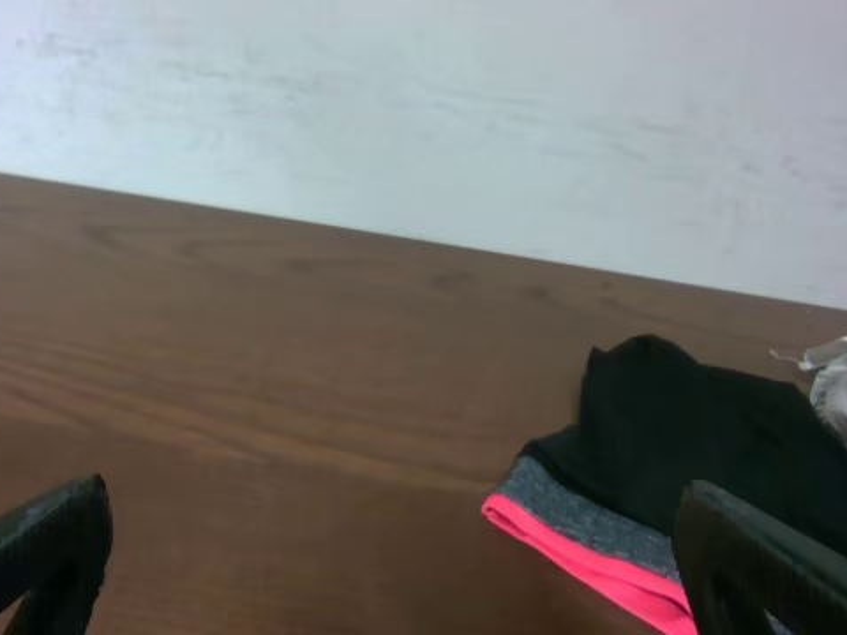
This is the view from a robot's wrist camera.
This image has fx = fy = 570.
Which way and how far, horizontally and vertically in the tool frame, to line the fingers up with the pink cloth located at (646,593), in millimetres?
right by 121 mm, then down by 163 mm
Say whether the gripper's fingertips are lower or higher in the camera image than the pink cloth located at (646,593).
higher
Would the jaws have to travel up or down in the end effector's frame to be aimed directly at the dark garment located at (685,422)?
down
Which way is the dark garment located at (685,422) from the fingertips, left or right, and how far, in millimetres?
right by 171 mm
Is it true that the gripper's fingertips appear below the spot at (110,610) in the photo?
nope
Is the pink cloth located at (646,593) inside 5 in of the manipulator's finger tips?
nope
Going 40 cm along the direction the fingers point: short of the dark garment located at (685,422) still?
nope
